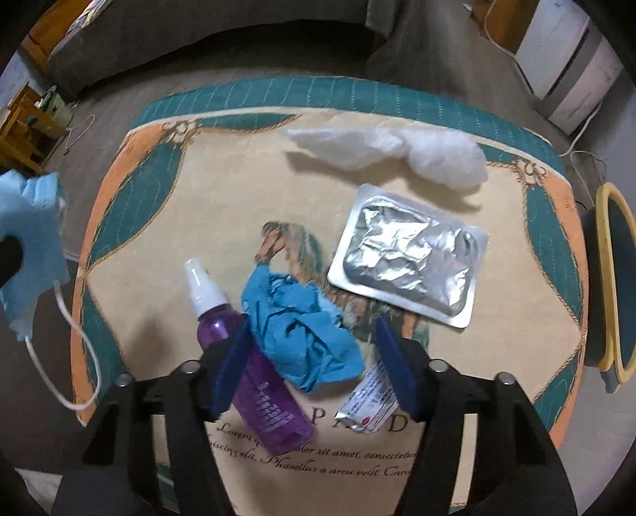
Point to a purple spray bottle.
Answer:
(249, 371)

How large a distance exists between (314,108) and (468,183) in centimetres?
13.1

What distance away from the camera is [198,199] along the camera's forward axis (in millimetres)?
167

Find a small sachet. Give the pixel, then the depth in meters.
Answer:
(370, 401), 0.120 meters

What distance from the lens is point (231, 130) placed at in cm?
17.5

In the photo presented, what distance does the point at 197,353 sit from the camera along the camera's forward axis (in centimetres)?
14.0

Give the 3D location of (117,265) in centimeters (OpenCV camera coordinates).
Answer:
(-16.9, 0.5, 15.8)

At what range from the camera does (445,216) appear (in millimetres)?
143

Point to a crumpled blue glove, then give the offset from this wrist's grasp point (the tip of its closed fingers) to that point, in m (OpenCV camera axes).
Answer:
(298, 326), offset (-0.009, -0.006, -0.018)

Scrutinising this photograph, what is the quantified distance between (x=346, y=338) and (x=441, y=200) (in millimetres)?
117

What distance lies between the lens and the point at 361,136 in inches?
5.40

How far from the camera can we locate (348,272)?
14.4cm

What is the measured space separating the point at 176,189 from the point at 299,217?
0.352ft

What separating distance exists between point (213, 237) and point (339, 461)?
0.577 ft

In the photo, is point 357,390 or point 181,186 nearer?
point 357,390

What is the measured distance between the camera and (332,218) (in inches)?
6.19

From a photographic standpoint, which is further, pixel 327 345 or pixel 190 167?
pixel 190 167

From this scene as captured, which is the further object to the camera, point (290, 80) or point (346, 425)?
point (290, 80)

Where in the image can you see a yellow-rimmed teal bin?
[616, 278]

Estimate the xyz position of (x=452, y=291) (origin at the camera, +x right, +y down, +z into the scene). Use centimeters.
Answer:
(8.4, 1.9, 13.2)

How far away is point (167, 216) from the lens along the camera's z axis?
0.166 metres

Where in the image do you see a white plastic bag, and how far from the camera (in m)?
(398, 149), 0.142 m

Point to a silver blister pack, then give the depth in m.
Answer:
[410,258], 0.135 m
